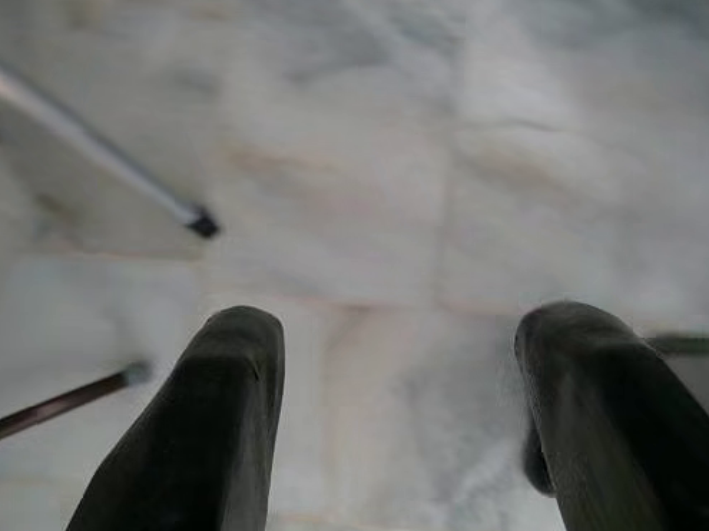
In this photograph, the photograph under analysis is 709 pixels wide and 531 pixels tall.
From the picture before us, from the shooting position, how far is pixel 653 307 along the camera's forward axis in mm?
583

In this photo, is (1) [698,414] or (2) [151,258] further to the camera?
(2) [151,258]

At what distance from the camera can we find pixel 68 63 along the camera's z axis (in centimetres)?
84.1

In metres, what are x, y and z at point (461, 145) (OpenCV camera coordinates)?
(0.114, -0.126, 0.618)

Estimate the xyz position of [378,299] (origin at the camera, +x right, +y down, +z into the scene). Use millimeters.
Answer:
(27, 38, 628)

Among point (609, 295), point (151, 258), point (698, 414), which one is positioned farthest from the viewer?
point (151, 258)

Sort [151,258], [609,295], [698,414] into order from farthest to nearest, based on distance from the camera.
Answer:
1. [151,258]
2. [609,295]
3. [698,414]

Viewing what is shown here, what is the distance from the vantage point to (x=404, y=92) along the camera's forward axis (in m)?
0.628

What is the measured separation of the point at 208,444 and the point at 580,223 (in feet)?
1.955

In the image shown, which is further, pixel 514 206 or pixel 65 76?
pixel 65 76

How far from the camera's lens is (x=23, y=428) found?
0.680 meters

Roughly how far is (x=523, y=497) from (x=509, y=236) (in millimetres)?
276

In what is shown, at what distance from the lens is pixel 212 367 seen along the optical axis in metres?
0.072

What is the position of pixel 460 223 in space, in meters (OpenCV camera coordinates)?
(0.113, -0.043, 0.617)

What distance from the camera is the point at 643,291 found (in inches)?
23.03

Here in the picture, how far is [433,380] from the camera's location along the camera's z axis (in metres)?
0.618

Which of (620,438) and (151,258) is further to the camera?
(151,258)

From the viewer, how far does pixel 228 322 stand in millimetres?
89

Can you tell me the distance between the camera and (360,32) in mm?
641

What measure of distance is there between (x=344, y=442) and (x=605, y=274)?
0.329m

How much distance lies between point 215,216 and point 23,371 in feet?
1.266

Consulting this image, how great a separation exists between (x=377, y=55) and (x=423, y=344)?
0.315 meters

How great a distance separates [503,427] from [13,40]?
85.6 centimetres
